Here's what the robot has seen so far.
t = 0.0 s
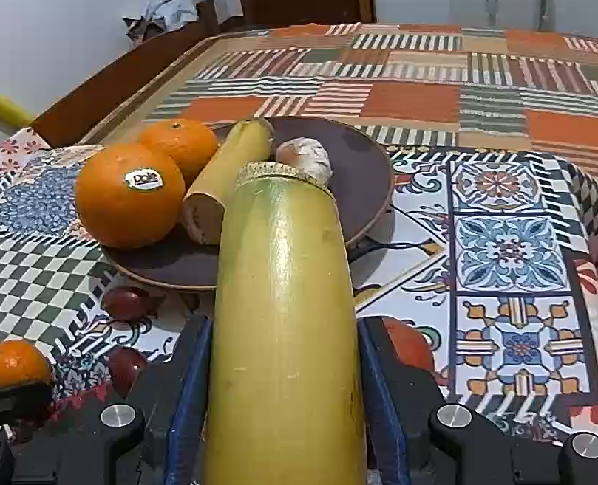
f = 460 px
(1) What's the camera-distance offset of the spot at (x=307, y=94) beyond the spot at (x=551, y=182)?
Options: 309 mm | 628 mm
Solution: 628 mm
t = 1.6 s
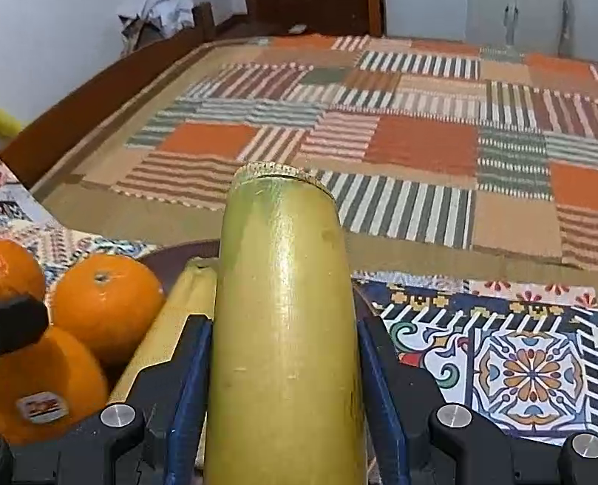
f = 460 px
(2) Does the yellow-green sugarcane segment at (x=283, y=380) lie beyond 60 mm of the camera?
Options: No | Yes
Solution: Yes
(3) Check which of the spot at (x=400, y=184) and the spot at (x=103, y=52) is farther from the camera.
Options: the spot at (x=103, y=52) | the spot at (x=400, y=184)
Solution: the spot at (x=103, y=52)
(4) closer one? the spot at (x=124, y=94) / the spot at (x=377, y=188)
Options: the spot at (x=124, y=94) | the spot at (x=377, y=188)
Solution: the spot at (x=377, y=188)
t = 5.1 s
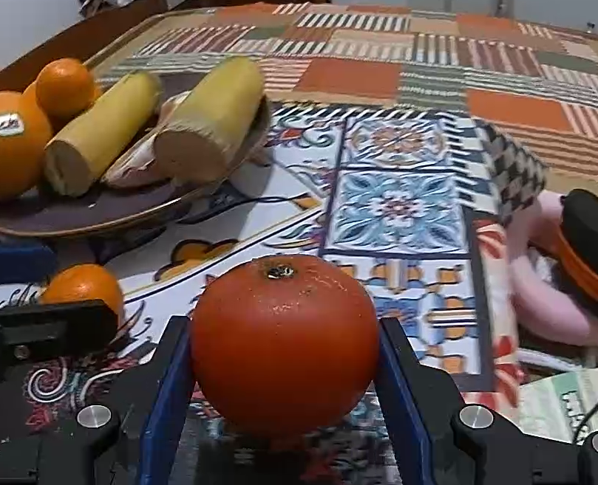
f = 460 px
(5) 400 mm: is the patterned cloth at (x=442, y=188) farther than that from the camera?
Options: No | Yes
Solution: No
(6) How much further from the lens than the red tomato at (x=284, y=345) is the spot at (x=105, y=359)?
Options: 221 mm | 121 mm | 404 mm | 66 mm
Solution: 66 mm
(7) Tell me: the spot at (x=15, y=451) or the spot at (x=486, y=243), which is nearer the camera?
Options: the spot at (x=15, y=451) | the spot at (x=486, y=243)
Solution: the spot at (x=15, y=451)
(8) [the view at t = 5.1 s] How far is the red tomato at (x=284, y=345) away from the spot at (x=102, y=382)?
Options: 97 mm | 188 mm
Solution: 97 mm
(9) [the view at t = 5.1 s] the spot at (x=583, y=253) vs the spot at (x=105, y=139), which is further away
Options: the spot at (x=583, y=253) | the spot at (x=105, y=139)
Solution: the spot at (x=583, y=253)
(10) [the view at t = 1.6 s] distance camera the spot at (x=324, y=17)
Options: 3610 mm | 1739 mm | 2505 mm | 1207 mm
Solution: 2505 mm
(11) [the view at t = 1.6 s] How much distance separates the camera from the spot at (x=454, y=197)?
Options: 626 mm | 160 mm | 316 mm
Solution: 626 mm
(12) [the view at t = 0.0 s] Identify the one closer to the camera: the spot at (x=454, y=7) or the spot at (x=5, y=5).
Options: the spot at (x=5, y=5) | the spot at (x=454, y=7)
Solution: the spot at (x=5, y=5)
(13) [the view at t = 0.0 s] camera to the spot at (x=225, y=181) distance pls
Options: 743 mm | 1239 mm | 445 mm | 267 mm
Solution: 267 mm
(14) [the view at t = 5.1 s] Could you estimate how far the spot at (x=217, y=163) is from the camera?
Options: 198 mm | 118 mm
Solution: 198 mm
